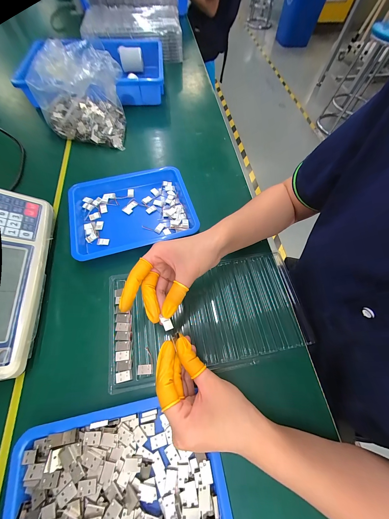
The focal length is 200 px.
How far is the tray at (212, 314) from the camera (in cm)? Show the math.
Edge pixels: (110, 335), (297, 307)
Actual size: about 29.1 cm
Size in pixels = sqrt((297 - 110)^2 + (335 - 307)^2) = 189 px
Distance from the camera = focal length * actual size / size in pixels = 200 * 29.1 / 189 = 30.8 cm
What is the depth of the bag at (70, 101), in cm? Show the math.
Edge pixels: (80, 40), (80, 142)
Actual size: about 22.6 cm
Size in pixels = 142 - 40 = 102 px
Distance from the camera = focal length * actual size / size in pixels = 200 * 22.6 / 102 = 44.3 cm
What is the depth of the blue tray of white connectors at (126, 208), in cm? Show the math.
Edge pixels: (69, 227), (189, 196)
Actual size: about 23.3 cm
Size in pixels = sqrt((189 - 69)^2 + (227 - 196)^2) = 124 px
Distance from the camera = focal length * actual size / size in pixels = 200 * 23.3 / 124 = 37.6 cm
